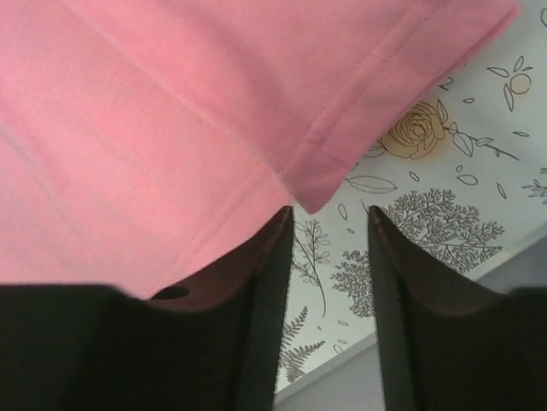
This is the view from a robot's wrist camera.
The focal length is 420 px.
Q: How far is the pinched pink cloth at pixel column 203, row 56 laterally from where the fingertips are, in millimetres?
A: 50 millimetres to the left, approximately.
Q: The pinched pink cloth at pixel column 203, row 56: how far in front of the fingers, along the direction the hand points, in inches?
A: Close to 2.1 inches.
